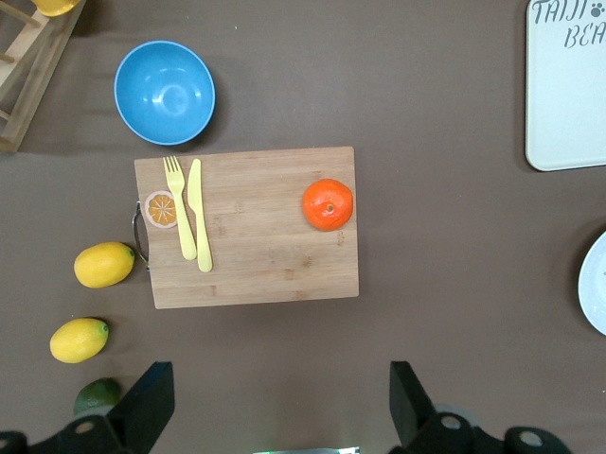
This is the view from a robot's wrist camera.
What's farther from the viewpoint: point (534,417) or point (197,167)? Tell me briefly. When point (534,417) and point (197,167) are compared by camera distance, the farther is point (534,417).
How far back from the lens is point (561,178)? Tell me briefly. From the lens, point (561,178) is about 58.0 centimeters away.
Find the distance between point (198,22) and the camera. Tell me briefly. Point (198,22) lies at roughly 52.2 centimeters from the camera.
